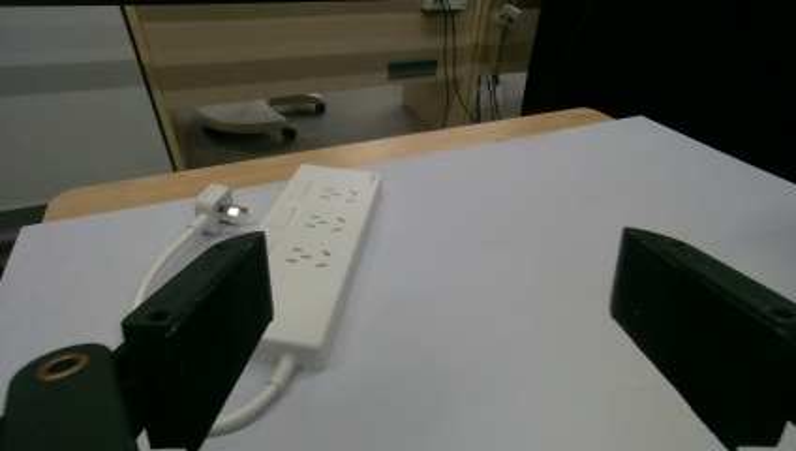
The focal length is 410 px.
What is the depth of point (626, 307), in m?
0.093
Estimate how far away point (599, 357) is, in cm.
28.3
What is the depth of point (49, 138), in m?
1.172
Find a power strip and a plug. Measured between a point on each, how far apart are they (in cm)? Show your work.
Power strip: pixel (316, 222), depth ~ 34.6 cm
Plug: pixel (214, 205), depth ~ 34.7 cm
Difference in the image plane ~ 8.8 cm
Depth difference = 34.7 - 34.6 = 0.1 cm
Straight-line distance = sqrt(difference in the image plane**2 + depth difference**2) = sqrt(8.8**2 + 0.1**2) = 8.8 cm
